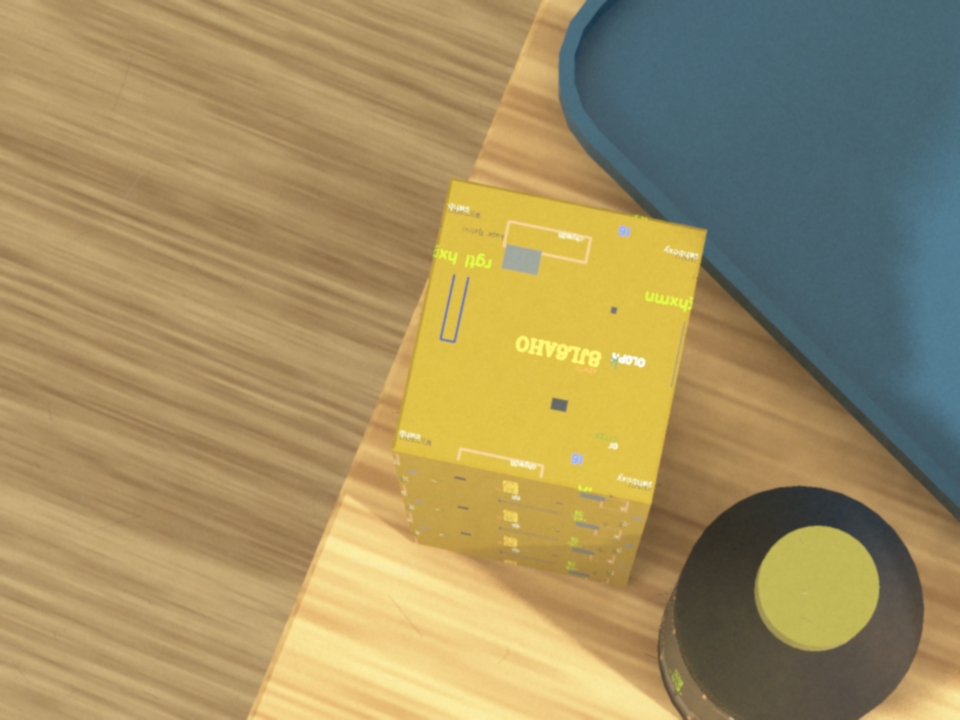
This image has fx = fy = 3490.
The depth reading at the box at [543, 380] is 859 mm.
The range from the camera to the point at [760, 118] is 1067 mm.
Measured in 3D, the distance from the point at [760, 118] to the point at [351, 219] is 759 mm.
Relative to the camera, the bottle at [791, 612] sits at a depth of 864 mm.
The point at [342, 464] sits 1789 mm from the camera.
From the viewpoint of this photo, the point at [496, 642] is 1044 mm away.
